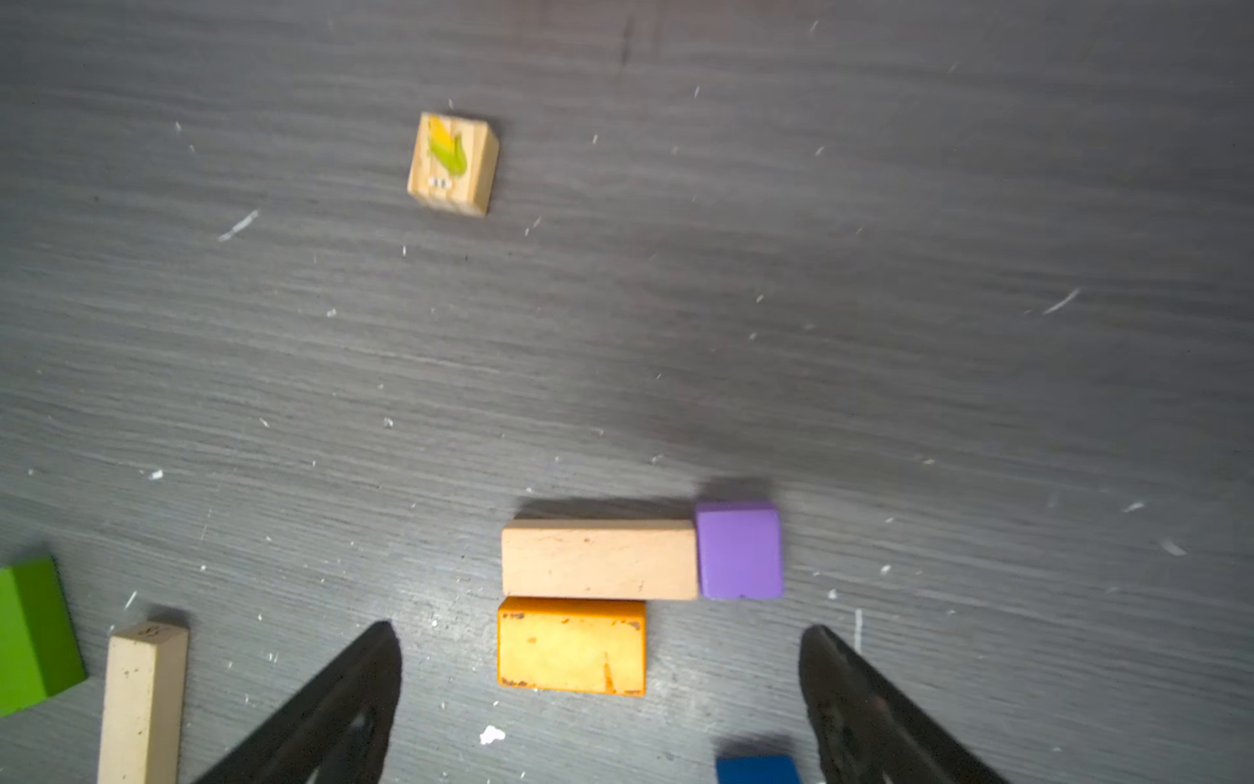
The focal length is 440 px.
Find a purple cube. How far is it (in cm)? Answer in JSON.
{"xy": [738, 529], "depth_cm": 16.1}
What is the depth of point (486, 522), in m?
0.19
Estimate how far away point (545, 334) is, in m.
0.19
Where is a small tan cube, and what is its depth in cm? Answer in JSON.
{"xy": [459, 148], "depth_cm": 17.6}
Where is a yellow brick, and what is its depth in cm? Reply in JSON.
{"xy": [568, 643], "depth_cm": 16.9}
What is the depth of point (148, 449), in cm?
21.0
